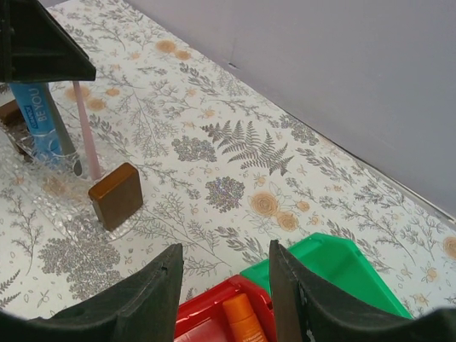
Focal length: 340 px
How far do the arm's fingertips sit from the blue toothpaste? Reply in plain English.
The straight-line distance between the gripper tips and the blue toothpaste is 34.4 centimetres.

